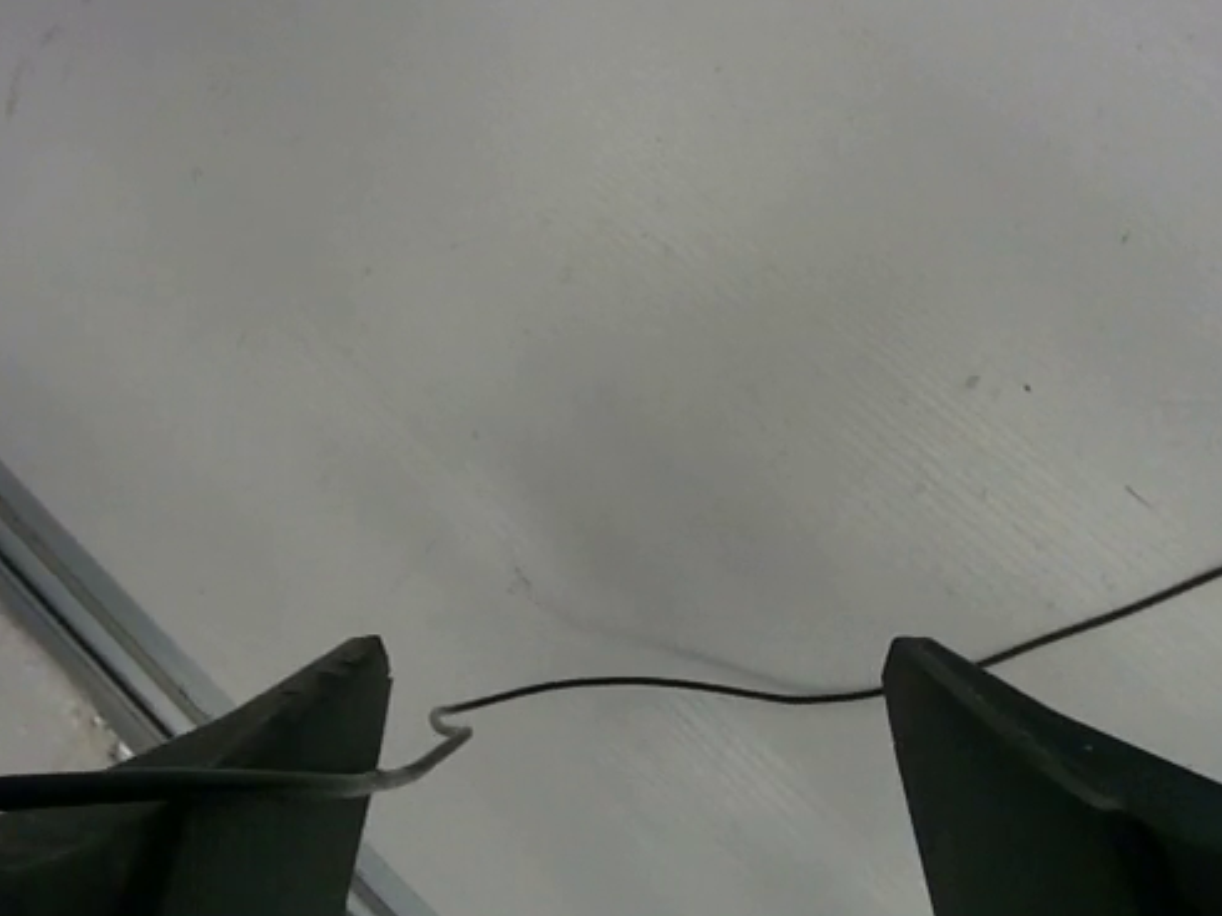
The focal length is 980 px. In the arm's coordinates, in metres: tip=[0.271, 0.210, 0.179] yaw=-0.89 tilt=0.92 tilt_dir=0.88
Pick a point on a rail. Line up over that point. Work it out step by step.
Rail: at (41, 546)
Spot straight below the gripper: (786, 599)
Error right in the image ≈ -0.310 m
Error up in the image ≈ 0.023 m
Image right, in the arm's axes = (cos(yaw), sin(yaw)) = (cos(-0.89), sin(-0.89)) = (0.629, -0.777)
Image up, in the arm's axes = (-sin(yaw), cos(yaw)) = (0.777, 0.629)
Move = error right × image right + error up × image up = -0.310 × (0.629, -0.777) + 0.023 × (0.777, 0.629) = (-0.177, 0.255) m
New position = tip + move = (0.271, 0.210) + (-0.177, 0.255) = (0.094, 0.465) m
Distance to move = √((-0.177)² + 0.255²) = 0.310 m
Lined up before moving (within 0.02 m)? 0.310 ≥ 0.02, so no
